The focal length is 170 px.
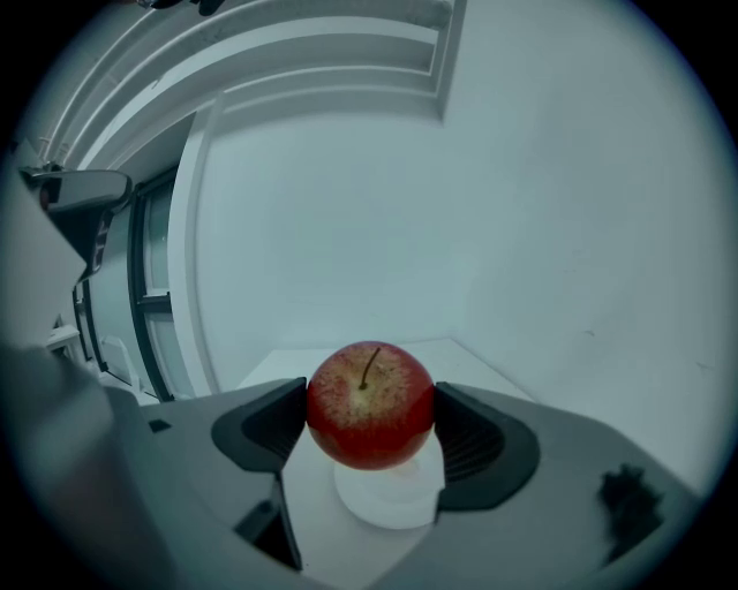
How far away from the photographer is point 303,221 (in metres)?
0.475

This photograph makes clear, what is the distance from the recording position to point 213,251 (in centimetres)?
45.9

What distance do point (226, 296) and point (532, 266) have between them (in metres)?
0.837

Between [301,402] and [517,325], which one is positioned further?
[517,325]

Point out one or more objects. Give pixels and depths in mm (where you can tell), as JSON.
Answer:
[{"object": "white plate", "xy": [391, 506]}, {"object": "apple", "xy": [369, 405], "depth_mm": 63}]

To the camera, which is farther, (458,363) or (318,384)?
(458,363)

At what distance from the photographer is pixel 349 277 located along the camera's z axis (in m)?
0.500

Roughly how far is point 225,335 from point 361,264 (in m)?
0.524

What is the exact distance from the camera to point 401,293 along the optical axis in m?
0.518

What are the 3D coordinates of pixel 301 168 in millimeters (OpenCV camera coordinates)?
(-217, -397, 456)

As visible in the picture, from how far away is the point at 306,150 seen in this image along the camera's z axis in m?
0.448

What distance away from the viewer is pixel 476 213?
0.422 metres

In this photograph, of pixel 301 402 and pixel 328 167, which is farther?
pixel 328 167

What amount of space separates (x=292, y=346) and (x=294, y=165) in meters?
0.575

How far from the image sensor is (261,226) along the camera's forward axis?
1.519 ft

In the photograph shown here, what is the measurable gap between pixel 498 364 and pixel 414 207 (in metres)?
0.500

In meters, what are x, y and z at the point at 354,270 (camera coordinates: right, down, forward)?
(-0.047, -0.072, 0.500)

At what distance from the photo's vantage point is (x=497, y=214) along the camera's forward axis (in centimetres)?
35.9
